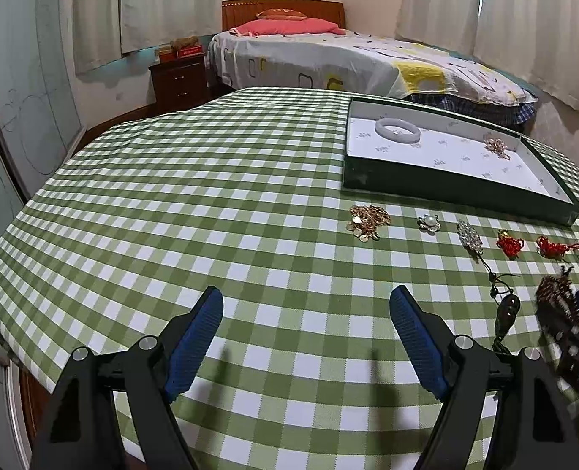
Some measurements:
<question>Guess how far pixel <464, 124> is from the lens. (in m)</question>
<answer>Close to 0.330 m.</answer>
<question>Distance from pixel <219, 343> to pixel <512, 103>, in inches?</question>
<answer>roughly 60.9 in</answer>
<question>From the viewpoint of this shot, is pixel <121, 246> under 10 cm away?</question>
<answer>no</answer>
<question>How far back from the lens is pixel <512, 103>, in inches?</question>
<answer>Roughly 32.6 in from the viewpoint.</answer>
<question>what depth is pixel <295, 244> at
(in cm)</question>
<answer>19.7 cm or so.</answer>
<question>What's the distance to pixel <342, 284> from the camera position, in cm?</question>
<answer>The depth is 17.0 cm.</answer>
